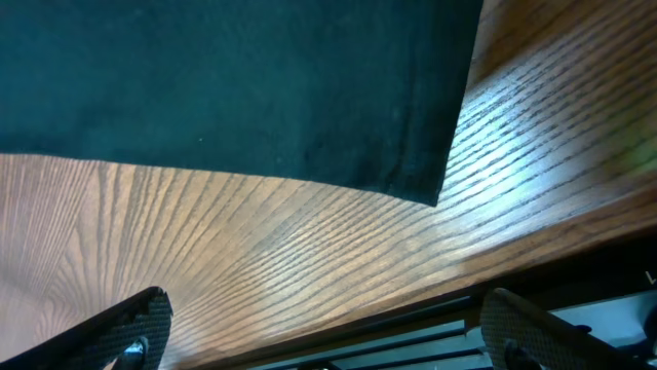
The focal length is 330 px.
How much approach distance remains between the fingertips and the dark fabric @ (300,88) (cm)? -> 7.4
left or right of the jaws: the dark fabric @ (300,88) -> left
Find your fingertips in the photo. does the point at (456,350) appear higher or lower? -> lower
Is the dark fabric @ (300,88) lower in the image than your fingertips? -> no
